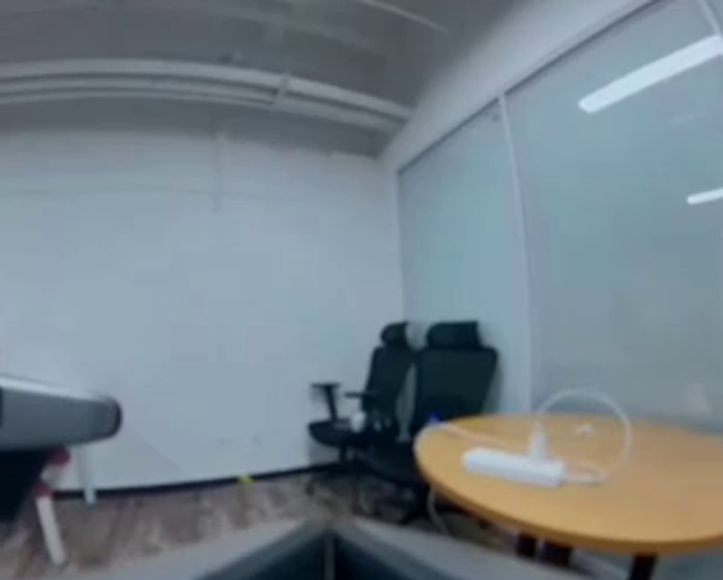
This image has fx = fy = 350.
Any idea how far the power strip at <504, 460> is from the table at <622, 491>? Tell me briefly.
Roughly 0.25 m in a straight line.
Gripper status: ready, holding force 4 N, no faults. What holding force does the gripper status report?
The reported holding force is 4 N.
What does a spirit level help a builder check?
It helps a builder check whether a surface is level or upright.
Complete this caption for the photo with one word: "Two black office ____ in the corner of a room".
Chairs
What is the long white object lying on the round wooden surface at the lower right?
A power strip
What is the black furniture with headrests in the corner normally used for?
It is normally used for sitting on, often while working at a desk.
